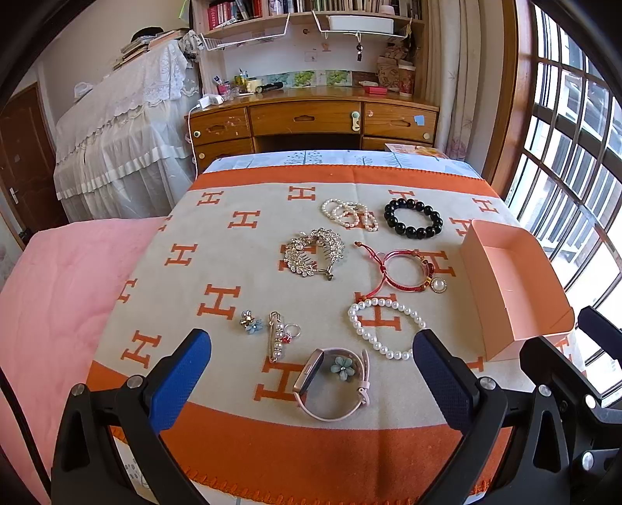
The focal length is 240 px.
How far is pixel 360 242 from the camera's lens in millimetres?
293

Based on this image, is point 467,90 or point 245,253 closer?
point 245,253

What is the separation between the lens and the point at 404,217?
13.21 inches

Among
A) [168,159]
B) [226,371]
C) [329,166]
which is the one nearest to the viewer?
[226,371]

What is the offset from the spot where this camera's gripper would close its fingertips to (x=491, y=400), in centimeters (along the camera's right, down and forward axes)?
(6.0, 1.0, -7.9)

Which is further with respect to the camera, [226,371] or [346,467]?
[226,371]

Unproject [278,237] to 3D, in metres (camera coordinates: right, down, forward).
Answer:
(-0.041, -0.036, 0.320)

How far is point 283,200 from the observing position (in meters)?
0.381

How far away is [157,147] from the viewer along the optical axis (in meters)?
0.913

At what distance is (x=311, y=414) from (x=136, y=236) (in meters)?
0.685

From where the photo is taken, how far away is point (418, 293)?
24.5 cm

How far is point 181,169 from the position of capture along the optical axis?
107.5cm

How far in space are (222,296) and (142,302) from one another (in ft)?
0.398

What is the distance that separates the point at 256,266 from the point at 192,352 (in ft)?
0.663

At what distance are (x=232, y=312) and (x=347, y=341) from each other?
12.4 cm

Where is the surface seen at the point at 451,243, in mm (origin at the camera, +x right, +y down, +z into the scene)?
(200, -28, 293)

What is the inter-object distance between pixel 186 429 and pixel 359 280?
23.9 cm

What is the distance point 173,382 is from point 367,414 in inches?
6.35

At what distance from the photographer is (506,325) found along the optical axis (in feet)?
0.523

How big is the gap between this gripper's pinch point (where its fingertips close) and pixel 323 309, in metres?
0.112

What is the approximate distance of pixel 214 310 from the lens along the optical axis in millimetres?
247

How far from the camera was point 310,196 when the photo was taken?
15.04 inches

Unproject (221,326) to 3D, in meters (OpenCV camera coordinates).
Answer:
(-0.092, 0.065, 0.234)

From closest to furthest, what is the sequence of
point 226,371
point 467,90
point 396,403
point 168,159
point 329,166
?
point 396,403
point 226,371
point 329,166
point 467,90
point 168,159

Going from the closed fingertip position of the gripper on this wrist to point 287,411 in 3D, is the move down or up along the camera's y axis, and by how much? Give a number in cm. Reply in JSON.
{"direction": "down", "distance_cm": 9.0}

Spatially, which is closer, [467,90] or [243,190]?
[243,190]

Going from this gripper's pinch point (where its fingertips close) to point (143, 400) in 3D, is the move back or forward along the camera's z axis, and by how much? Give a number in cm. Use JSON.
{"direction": "back", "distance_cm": 7.5}
